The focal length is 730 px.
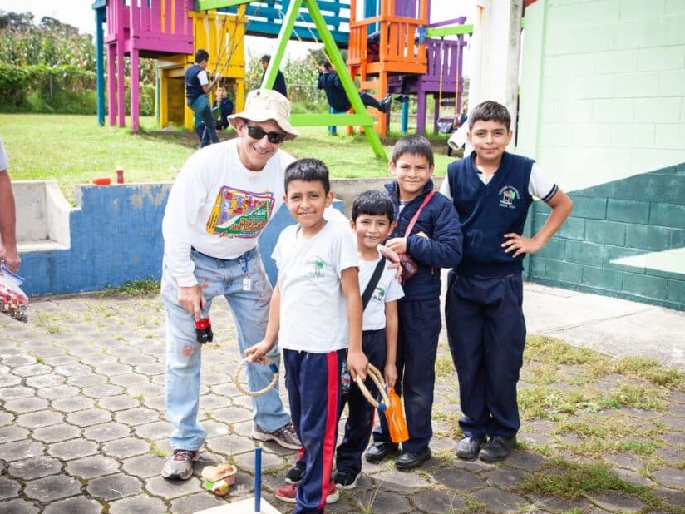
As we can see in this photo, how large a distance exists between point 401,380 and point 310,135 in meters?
12.5

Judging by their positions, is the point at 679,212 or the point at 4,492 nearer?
the point at 4,492

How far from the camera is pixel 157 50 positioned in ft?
40.8

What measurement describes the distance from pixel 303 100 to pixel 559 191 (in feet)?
84.6

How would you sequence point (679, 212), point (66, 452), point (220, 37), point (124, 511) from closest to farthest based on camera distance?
point (124, 511) < point (66, 452) < point (679, 212) < point (220, 37)

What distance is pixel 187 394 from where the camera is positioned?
12.2 feet

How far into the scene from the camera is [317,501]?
3057 mm

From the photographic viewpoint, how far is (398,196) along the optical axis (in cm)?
376

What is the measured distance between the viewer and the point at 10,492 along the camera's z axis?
3476mm

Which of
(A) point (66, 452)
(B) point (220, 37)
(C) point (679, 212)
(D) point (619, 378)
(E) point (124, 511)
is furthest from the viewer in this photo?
(B) point (220, 37)

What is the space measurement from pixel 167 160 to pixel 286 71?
20557 millimetres

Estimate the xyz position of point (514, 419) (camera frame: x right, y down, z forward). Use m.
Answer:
(0.92, 0.88, 3.93)

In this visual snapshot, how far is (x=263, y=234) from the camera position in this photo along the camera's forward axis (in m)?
8.02

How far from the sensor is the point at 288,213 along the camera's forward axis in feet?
26.6

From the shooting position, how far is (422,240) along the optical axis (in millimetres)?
3521

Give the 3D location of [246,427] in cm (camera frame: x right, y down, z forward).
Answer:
(-57, 100, 433)

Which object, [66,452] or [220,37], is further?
[220,37]

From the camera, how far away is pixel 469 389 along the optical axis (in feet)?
13.0

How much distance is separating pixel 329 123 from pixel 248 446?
7.78 m

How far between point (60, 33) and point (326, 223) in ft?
104

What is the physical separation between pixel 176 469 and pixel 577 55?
5.89m

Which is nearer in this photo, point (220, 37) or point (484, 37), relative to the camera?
point (484, 37)

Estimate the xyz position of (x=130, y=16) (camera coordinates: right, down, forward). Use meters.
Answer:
(-3.57, -4.05, 12.35)
